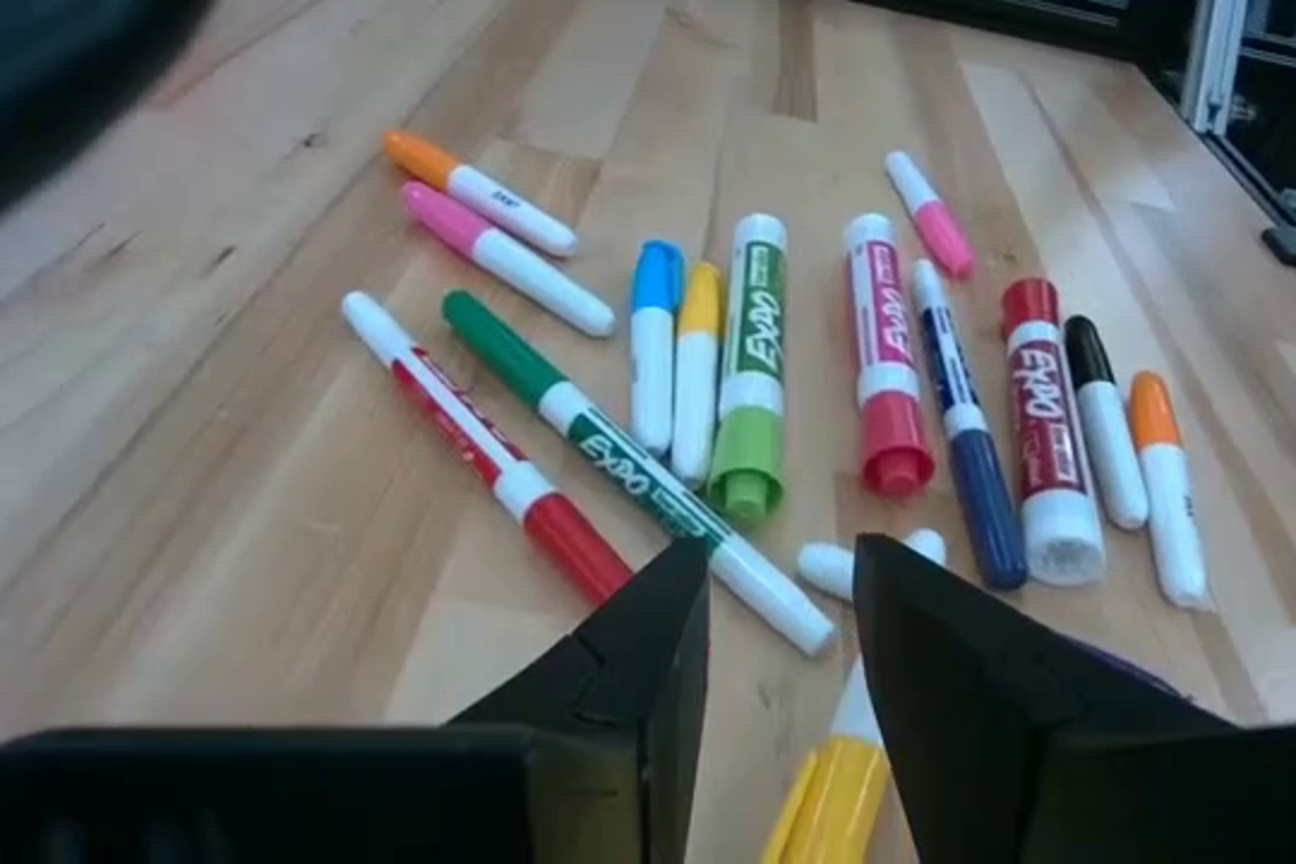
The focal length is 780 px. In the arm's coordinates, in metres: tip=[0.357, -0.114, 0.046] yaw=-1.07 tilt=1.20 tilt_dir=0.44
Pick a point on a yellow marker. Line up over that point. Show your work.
Yellow marker: at (822, 805)
Spot straight below the gripper: (730, 758)
Gap right in the picture: about 0.014 m
Gap up in the picture: about -0.012 m
Picture right, in the arm's axes = (cos(yaw), sin(yaw)) = (cos(-1.07), sin(-1.07)) = (0.480, -0.877)
Picture up, in the arm's axes = (-sin(yaw), cos(yaw)) = (0.877, 0.480)
Move = gap right * picture right + gap up * picture up = 0.014 * (0.480, -0.877) + (-0.012) * (0.877, 0.480) = (-0.004, -0.018) m
New position = tip + move = (0.357, -0.114) + (-0.004, -0.018) = (0.353, -0.132) m
Length of the move = sqrt((-0.004)^2 + (-0.018)^2) = 0.018 m
Lined up before moving (within 0.02 m)? 0.018 < 0.02, so yes
